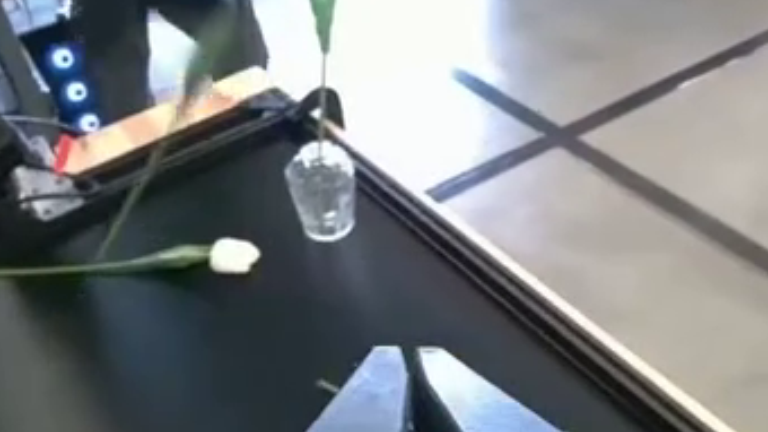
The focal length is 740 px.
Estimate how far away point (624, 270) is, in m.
1.830
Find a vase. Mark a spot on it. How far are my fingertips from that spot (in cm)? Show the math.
Where the fingertips would meet: pixel (422, 386), depth ≈ 10.9 cm
Vase: pixel (319, 168), depth ≈ 73.0 cm
Forward = object depth - fingertip depth = 73.0 - 10.9 = 62.1 cm
Right of the fingertips ≈ -4.2 cm
Down from the fingertips ≈ -11.0 cm
Distance = √(forward² + right² + down²) = √(62.1² + (-4.2)² + (-11.0)²) = 63.2 cm
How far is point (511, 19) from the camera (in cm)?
284.4
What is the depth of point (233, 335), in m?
0.690
